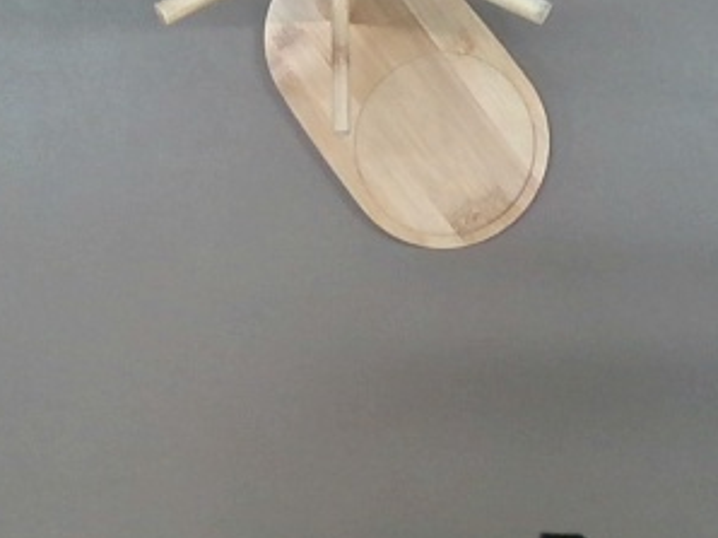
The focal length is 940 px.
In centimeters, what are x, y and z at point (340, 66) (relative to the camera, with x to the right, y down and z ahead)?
(-1.0, -10.6, 48.8)

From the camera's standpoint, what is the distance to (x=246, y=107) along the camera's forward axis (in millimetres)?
610

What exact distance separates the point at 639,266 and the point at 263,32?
29.8 cm

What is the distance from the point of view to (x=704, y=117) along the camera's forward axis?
24.91 inches

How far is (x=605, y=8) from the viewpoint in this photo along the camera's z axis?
61.9cm

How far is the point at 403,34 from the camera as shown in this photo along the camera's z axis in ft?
1.98

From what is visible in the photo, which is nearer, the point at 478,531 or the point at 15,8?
the point at 15,8

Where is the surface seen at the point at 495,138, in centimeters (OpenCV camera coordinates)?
(8.9, -8.6, 61.6)

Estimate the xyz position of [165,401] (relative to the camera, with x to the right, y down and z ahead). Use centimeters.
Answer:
(-13.1, 8.9, 63.1)

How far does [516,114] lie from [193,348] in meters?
0.27

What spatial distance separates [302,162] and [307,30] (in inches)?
3.39

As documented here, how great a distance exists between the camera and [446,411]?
0.65m

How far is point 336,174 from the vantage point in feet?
2.01

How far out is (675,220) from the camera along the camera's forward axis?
64.1 cm

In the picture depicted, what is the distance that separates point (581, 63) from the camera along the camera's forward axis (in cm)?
62.2

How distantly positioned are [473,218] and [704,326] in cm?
18.0

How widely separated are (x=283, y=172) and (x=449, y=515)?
0.26m

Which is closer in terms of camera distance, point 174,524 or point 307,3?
point 307,3

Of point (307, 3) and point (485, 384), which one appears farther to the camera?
point (485, 384)

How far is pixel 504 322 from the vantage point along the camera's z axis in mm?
641

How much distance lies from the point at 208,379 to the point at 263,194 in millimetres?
131
